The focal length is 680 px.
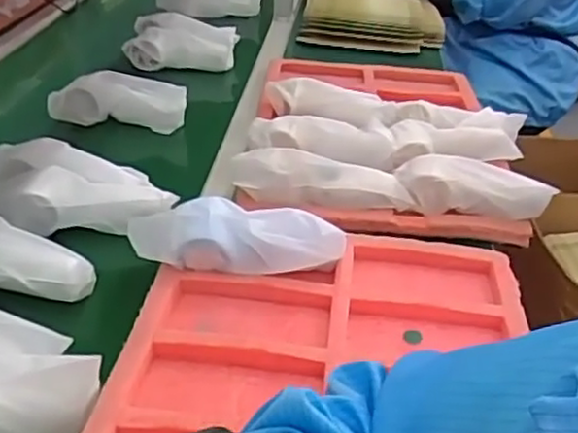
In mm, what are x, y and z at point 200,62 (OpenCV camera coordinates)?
(-144, -252, 1111)

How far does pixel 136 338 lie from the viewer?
1.861 feet

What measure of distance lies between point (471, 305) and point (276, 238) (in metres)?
0.189

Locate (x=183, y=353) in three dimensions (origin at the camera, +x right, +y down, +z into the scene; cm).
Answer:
(-8.5, 11.1, 56.6)

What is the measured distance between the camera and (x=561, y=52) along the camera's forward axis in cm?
149.4

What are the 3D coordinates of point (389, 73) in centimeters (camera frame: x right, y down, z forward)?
(16.5, -23.7, 110.2)

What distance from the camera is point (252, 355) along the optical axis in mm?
563

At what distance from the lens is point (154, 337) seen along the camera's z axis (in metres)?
0.568

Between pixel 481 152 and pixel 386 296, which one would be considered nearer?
pixel 386 296

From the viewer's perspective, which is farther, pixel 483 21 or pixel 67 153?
pixel 483 21

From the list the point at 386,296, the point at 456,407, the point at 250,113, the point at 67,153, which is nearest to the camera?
the point at 456,407

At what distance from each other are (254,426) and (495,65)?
1.306 m

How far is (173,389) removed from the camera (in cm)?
54.5

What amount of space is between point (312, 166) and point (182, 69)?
466 mm

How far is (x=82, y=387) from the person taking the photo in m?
0.504

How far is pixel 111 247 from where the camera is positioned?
0.731 metres

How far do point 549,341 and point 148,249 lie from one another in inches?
15.97

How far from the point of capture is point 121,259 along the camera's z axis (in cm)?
72.8

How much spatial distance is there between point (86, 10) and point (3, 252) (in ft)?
3.382

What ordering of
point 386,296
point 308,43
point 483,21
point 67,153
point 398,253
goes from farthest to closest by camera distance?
1. point 483,21
2. point 308,43
3. point 67,153
4. point 398,253
5. point 386,296

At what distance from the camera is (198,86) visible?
3.783 feet

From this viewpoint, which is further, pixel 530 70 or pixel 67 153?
pixel 530 70

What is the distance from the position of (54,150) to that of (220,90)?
1.460 feet
